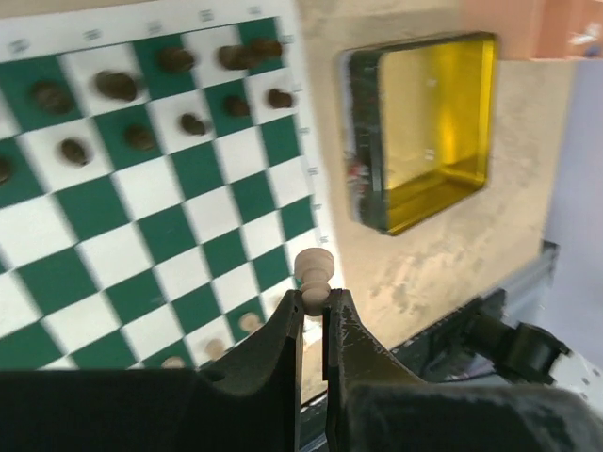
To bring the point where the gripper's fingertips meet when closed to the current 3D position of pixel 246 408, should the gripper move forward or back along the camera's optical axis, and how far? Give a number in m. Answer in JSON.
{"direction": "back", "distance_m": 0.103}

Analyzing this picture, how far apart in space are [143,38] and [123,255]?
0.147 metres

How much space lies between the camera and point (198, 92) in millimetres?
296

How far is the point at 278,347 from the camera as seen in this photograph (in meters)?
0.091

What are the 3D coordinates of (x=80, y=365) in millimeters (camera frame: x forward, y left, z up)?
(308, 159, -101)

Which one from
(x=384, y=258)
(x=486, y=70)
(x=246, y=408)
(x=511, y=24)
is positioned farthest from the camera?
(x=384, y=258)

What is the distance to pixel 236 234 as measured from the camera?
348mm

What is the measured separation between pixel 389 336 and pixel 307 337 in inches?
18.17

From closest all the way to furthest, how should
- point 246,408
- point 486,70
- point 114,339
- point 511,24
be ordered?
point 246,408
point 114,339
point 511,24
point 486,70

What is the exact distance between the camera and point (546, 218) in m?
0.766

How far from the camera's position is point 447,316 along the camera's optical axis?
0.599 meters

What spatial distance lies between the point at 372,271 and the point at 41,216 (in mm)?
322

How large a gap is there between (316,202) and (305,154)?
1.90 inches

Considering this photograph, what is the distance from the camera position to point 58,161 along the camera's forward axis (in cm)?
26.3

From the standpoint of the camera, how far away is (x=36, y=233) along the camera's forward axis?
10.54 inches

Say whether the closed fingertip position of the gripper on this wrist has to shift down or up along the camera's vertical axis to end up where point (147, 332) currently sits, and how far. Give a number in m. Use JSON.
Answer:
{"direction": "down", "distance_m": 0.058}

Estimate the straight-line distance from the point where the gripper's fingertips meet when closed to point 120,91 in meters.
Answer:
0.201

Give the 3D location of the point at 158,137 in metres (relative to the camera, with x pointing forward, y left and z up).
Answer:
(0.291, 0.097, 0.061)

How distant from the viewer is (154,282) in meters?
0.320

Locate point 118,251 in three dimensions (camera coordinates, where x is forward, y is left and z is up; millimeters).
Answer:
(299, 128, -18)

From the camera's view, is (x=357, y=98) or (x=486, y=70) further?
(x=486, y=70)

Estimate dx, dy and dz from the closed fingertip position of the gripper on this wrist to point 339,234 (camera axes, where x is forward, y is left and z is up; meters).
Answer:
(0.272, -0.032, 0.017)

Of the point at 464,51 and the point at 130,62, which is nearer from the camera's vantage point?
the point at 130,62

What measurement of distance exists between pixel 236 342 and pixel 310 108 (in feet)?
0.728

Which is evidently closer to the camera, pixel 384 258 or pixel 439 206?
pixel 439 206

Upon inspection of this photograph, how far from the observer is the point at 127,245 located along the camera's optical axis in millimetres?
301
